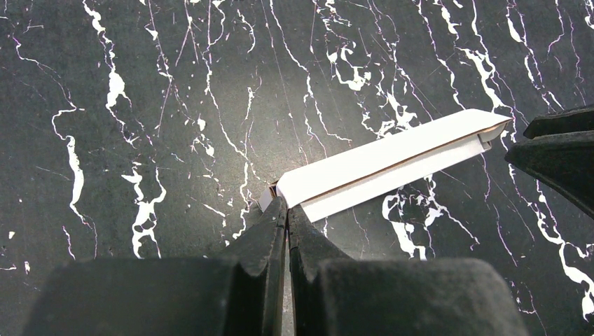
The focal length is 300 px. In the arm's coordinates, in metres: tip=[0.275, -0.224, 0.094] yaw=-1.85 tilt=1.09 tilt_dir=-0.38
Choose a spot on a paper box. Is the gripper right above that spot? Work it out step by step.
Paper box: pixel (381, 162)
Where the gripper would land: (268, 215)
Gap right in the image ≈ 0.046 m
Gap up in the image ≈ 0.022 m
Image right, in the arm's axes = (cos(yaw), sin(yaw)) = (cos(-1.85), sin(-1.85)) = (-0.276, -0.961)
Image up, in the arm's axes = (-sin(yaw), cos(yaw)) = (0.961, -0.276)
Move = gap right × image right + gap up × image up = 0.046 × (-0.276, -0.961) + 0.022 × (0.961, -0.276) = (0.008, -0.050) m
Target = tip + move = (0.275, -0.224) + (0.008, -0.050) = (0.283, -0.274) m
Distance to move = √(0.008² + (-0.050)²) = 0.051 m
Lined up (within 0.02 m)? 0.051 ≥ 0.02, so no
